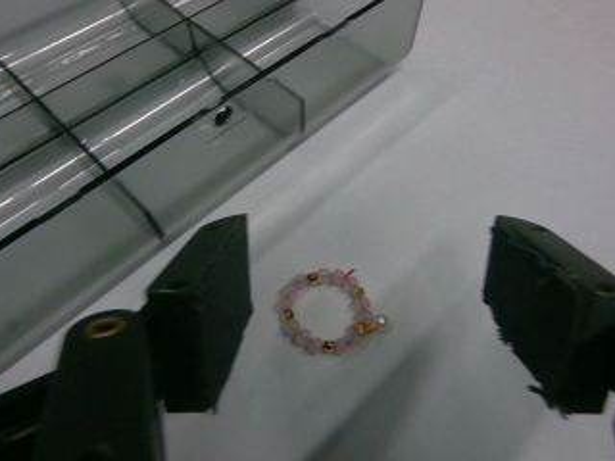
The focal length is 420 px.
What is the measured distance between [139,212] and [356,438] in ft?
0.279

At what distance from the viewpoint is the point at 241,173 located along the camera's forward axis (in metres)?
0.142

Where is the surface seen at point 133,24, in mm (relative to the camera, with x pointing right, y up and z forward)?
(-79, 94, 193)

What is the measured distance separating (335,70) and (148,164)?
0.070 metres

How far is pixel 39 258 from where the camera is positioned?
0.329 ft

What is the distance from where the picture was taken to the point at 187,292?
68mm

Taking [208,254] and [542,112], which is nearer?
[208,254]

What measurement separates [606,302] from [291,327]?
0.084 meters

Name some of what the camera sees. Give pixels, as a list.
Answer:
- clear box (116, 123)

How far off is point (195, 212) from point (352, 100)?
7.7 centimetres

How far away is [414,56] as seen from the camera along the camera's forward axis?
0.603 feet

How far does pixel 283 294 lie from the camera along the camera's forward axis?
0.431 ft

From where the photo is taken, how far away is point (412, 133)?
0.532 feet

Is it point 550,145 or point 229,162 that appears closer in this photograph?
point 229,162

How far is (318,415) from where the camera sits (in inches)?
4.51

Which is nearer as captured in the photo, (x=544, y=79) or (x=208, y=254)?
(x=208, y=254)

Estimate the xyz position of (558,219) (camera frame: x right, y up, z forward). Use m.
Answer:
(0.089, 0.004, 0.143)

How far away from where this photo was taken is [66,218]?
0.318ft
